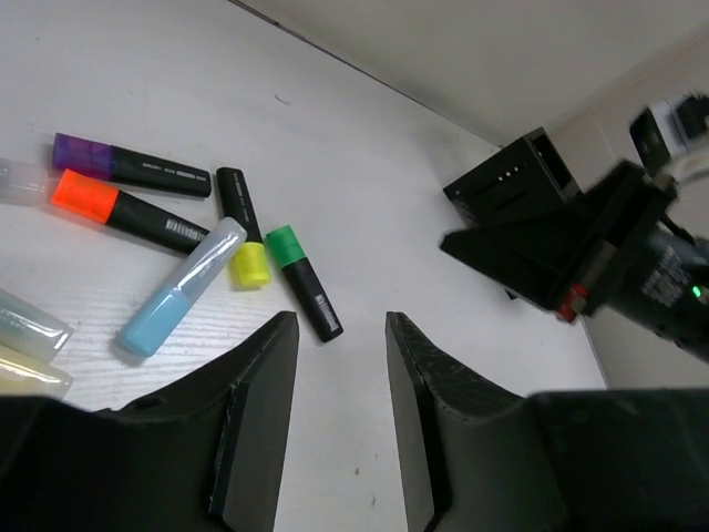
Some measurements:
1. If one person said the yellow-capped highlighter @ (249,268) is left of the orange marker @ (90,198) and another said the orange marker @ (90,198) is left of the yellow-capped highlighter @ (249,268), which claim would be wrong, the second claim or the first claim?
the first claim
2. Suppose the image is mirrored so that its top and bottom trade places. Is the purple marker @ (94,160) then on the left or right side?
left
3. Pick the item nearer the photo's right edge: the orange marker @ (90,198) or the yellow-capped highlighter @ (249,268)?
the yellow-capped highlighter
